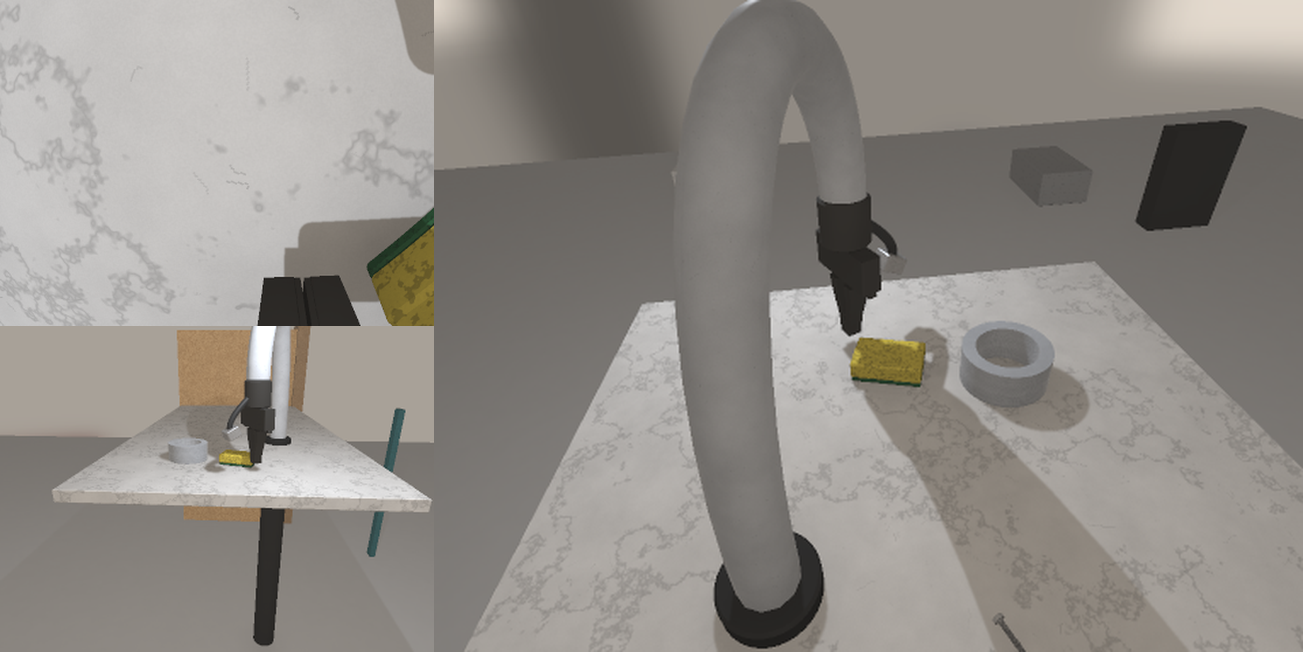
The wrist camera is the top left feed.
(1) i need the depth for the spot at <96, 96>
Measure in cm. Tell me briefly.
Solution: The spot at <96, 96> is at a depth of 9.4 cm.
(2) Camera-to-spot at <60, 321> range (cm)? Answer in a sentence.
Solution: The z-distance from the camera to the spot at <60, 321> is 13.4 cm.
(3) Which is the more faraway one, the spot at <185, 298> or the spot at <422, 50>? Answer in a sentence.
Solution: Out of the spot at <185, 298> and the spot at <422, 50>, the one further from the camera is the spot at <185, 298>.
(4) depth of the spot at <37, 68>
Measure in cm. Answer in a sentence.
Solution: In camera coordinates, the spot at <37, 68> has a depth of 9.3 cm.
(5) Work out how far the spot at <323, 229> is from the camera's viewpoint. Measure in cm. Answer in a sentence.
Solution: The estimated depth of the spot at <323, 229> from the camera is 9.9 cm.
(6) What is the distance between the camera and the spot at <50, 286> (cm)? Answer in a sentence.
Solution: Seen from the camera, the spot at <50, 286> lies at a depth of 12.6 cm.
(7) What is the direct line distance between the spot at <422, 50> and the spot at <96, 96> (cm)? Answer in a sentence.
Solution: As the crow flies, the spot at <422, 50> to the spot at <96, 96> is 9.6 cm.
